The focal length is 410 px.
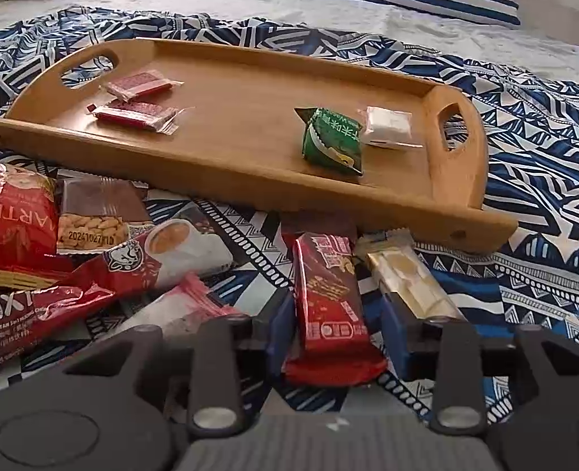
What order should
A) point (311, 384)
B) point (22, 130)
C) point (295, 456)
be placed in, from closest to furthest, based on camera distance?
1. point (295, 456)
2. point (311, 384)
3. point (22, 130)

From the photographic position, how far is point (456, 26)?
962 millimetres

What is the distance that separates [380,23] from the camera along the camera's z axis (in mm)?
777

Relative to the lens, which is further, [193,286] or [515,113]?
[515,113]

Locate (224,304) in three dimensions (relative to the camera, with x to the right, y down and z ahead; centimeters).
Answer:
(-2.7, 2.9, 17.1)

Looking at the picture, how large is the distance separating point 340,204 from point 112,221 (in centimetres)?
11.9

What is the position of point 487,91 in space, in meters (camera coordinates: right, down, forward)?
(0.249, -0.181, 0.467)

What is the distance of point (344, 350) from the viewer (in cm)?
13.1

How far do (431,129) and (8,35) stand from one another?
0.76 m

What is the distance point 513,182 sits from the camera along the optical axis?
0.913 ft

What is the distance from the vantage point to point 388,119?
0.993 feet

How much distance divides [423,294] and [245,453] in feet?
0.41

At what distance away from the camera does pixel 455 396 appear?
2.46 inches

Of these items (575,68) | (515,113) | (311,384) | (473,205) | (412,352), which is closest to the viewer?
(412,352)

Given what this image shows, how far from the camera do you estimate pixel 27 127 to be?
0.25 m

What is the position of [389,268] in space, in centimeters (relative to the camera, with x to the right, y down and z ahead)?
(4.4, 1.5, 18.0)

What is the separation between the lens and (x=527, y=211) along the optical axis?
0.812 feet

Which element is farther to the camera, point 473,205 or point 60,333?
point 473,205

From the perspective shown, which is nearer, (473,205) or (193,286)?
(193,286)

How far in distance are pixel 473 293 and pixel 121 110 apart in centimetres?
27.5

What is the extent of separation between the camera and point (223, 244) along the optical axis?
0.20 m

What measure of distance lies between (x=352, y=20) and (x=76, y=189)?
0.80 metres

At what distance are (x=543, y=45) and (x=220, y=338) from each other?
1242 millimetres
